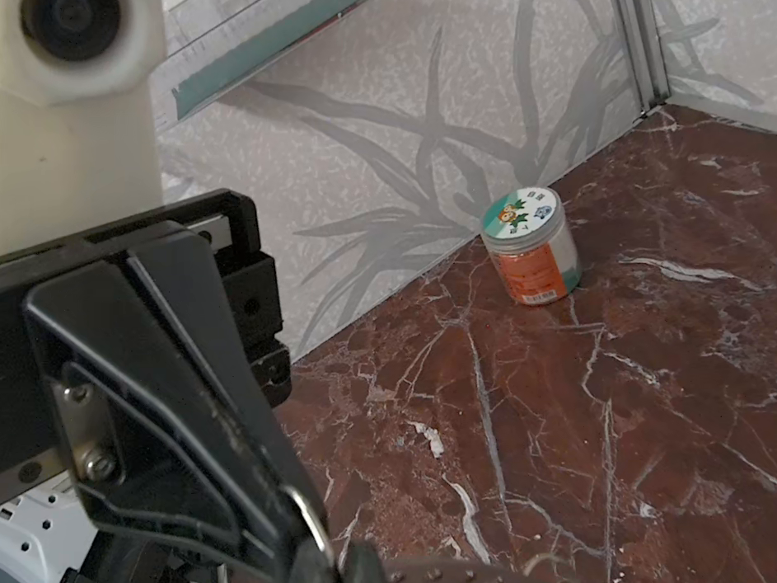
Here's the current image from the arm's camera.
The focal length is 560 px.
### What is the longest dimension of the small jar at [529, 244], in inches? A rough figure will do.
Roughly 4 inches

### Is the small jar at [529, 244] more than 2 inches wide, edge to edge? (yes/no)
Yes

